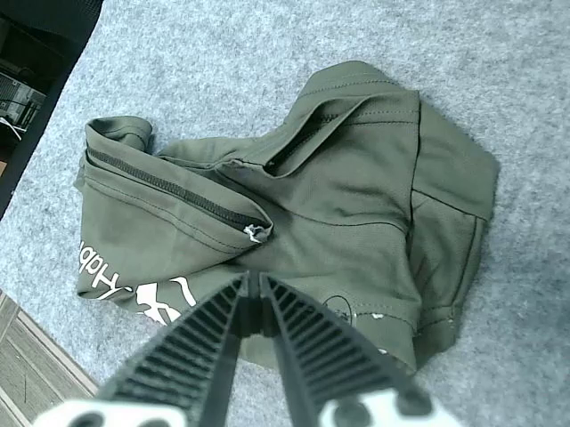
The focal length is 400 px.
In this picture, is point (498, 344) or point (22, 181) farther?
point (22, 181)

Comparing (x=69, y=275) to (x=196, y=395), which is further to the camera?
(x=69, y=275)

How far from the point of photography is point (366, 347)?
3.73 inches

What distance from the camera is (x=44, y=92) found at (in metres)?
1.42

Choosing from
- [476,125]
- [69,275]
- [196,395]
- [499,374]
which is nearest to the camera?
[196,395]

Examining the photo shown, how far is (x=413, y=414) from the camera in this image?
0.07 metres

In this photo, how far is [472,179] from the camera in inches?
8.42

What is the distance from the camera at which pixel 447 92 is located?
23.5 cm

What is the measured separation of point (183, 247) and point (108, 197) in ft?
0.23

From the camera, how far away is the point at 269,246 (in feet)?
0.83

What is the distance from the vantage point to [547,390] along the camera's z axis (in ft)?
0.63

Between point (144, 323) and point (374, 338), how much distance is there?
17.6cm

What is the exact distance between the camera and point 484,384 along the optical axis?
7.99 inches

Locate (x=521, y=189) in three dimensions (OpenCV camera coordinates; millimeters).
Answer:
(126, -13, 213)

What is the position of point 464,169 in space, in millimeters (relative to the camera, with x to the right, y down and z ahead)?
(97, -24, 216)

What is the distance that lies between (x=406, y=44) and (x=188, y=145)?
161mm

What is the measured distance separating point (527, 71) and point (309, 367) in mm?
214

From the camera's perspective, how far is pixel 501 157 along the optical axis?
21.9 centimetres

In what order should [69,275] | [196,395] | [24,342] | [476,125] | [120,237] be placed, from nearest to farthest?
[196,395] → [476,125] → [120,237] → [69,275] → [24,342]

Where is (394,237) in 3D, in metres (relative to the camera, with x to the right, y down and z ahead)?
(0.059, 0.012, 0.213)

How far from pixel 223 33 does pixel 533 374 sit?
29.7 centimetres

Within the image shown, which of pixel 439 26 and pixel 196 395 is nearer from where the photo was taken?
pixel 196 395

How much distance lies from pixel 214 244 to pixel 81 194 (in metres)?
0.16
